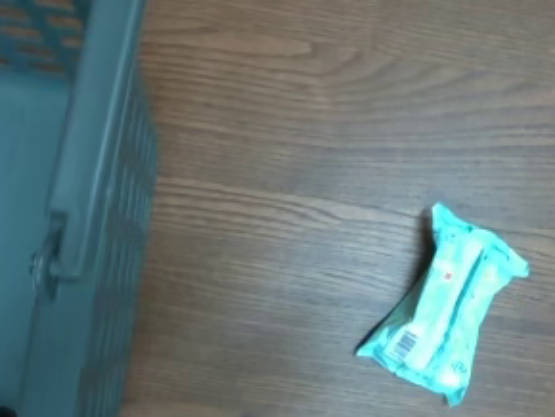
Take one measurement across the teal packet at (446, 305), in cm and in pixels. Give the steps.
True span ≈ 12.2 cm
Opposite edges: (407, 379), (486, 230)
Apparent span = √((486 - 407)² + (379 - 230)²) = 169 px
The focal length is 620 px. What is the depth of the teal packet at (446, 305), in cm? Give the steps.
Distance = focal length × true span / apparent span = 620 × 12.2 / 169 = 44.8 cm
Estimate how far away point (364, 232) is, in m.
0.48
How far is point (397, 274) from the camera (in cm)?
47.4
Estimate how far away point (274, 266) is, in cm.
46.6
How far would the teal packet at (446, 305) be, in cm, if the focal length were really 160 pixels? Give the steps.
Distance = focal length × true span / apparent span = 160 × 12.2 / 169 = 11.6 cm
